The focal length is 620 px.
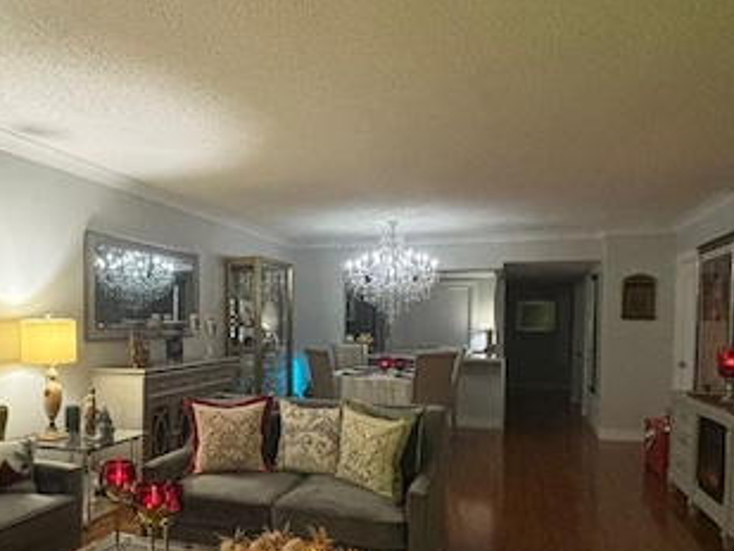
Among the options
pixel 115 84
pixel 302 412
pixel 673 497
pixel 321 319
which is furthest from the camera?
pixel 321 319

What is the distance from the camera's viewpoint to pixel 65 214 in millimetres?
4224

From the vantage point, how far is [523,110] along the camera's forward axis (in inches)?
135

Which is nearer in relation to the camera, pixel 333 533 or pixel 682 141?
pixel 333 533

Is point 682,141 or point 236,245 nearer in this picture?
point 682,141

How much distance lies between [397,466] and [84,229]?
9.59 ft

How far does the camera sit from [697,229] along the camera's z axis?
6.71m

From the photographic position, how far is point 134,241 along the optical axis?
16.2ft

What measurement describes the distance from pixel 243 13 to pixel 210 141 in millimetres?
1637

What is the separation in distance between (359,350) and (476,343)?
1.82 metres

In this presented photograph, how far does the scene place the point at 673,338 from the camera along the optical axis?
7.34 meters

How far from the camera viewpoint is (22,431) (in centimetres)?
368

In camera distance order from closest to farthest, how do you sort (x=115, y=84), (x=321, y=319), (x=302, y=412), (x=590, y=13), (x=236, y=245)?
1. (x=590, y=13)
2. (x=115, y=84)
3. (x=302, y=412)
4. (x=236, y=245)
5. (x=321, y=319)

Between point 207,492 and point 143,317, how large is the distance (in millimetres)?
2424

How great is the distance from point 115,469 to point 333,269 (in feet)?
21.4

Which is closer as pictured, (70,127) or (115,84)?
(115,84)

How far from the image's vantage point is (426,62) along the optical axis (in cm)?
280

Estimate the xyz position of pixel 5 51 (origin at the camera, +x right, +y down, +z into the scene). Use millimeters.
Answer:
(-1552, -945, 2570)

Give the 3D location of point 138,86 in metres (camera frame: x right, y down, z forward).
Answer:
(-1.12, -0.90, 2.98)

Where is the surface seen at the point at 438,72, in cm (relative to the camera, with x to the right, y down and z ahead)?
(29, -88, 290)

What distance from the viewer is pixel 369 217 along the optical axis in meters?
6.63

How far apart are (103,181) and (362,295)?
4.27 meters

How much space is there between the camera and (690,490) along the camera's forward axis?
4572mm
